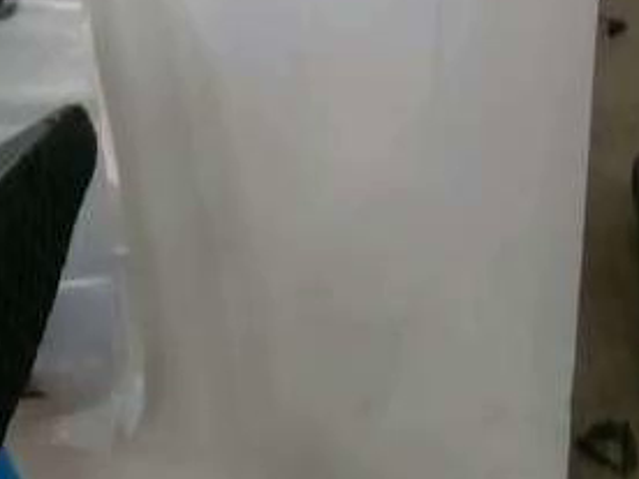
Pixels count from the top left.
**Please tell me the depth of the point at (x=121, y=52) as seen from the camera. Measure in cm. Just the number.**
50.2

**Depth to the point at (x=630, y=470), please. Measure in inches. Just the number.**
30.5

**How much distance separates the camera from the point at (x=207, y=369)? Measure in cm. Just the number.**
58.8

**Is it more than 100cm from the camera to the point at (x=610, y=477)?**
no

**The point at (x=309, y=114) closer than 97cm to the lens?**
yes

